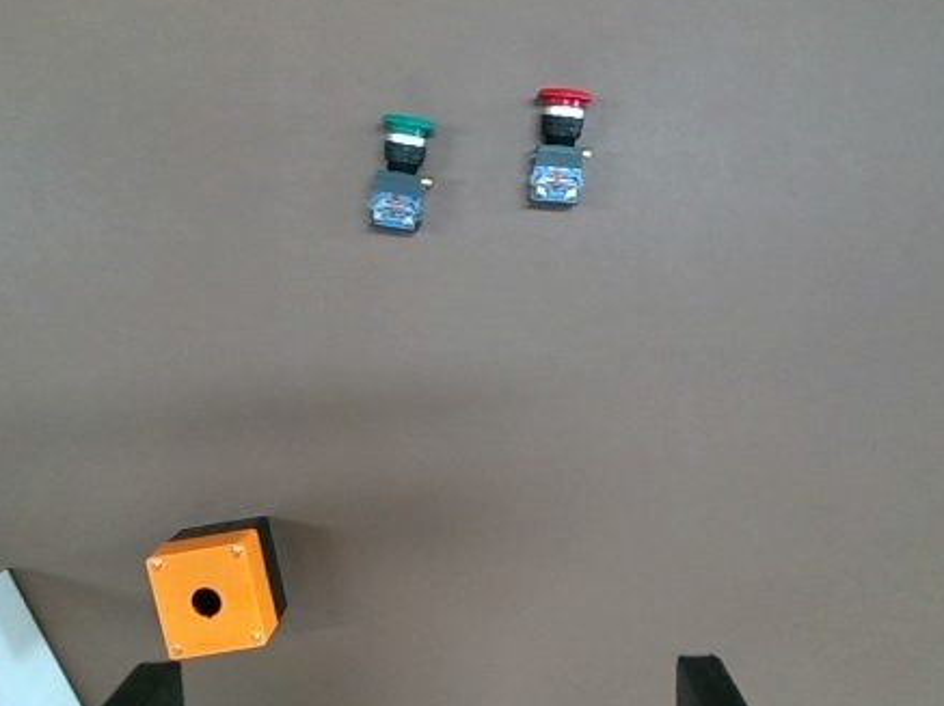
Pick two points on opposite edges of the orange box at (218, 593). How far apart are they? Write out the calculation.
Real size ≈ 9.0 cm
Opposite edges: (203, 527), (231, 649)
Apparent size = √((231 − 203)² + (649 − 527)²) = 125 px
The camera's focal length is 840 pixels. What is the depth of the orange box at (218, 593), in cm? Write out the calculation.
Distance from the camera = focal length × real size / apparent size = 840 × 9.0 / 125 = 60.5 cm
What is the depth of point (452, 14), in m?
0.591
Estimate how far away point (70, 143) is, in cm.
60.9
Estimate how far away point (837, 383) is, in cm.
62.2
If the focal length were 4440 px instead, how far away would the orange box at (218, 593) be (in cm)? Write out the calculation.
Distance from the camera = focal length × real size / apparent size = 4440 × 9.0 / 125 = 319.7 cm
